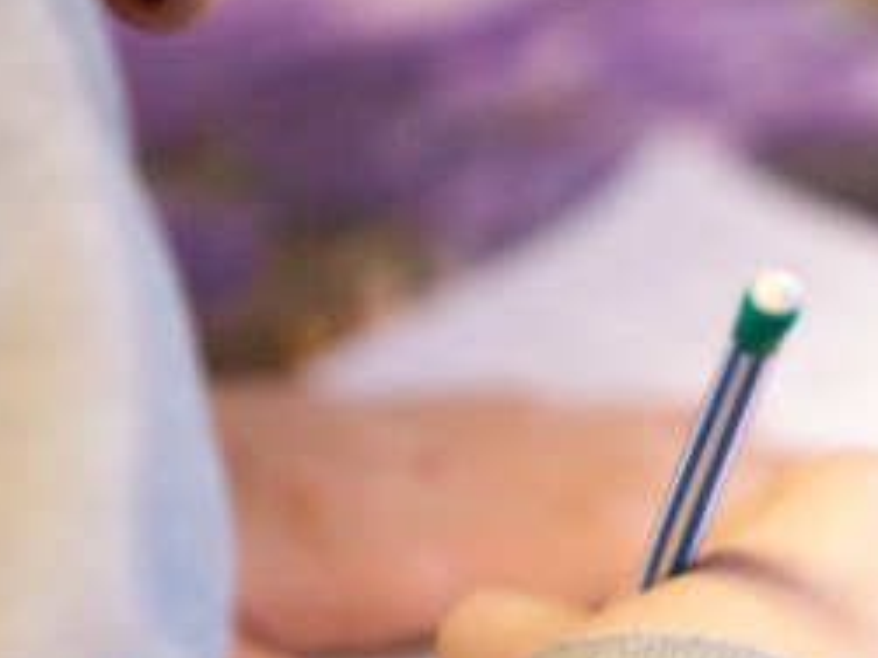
i need the depth for the pencil at (718, 428)
Answer in inches. No need to be exact.
Answer:
23
i need the depth for the point at (729, 617)
Answer in inches. No need to be exact.
Answer:
23
i need the depth for the point at (15, 309)
Answer in inches. No need to be exact.
Answer:
20
